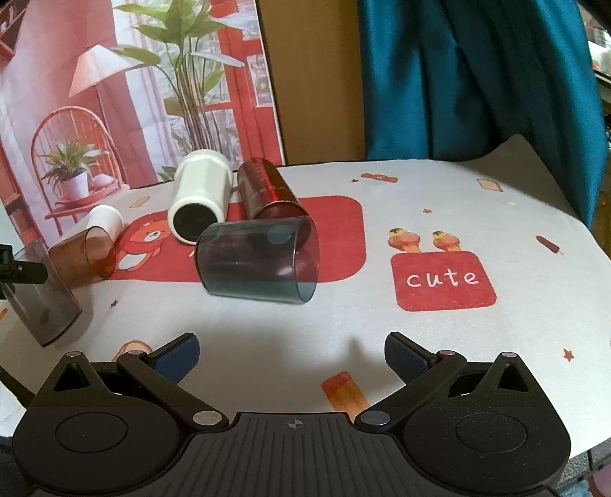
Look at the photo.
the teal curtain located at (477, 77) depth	29.8 cm.
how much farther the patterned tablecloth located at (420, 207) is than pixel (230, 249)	11.2 cm.
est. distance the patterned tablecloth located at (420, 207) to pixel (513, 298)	17.4 cm.
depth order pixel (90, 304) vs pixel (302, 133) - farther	Pixel (302, 133).
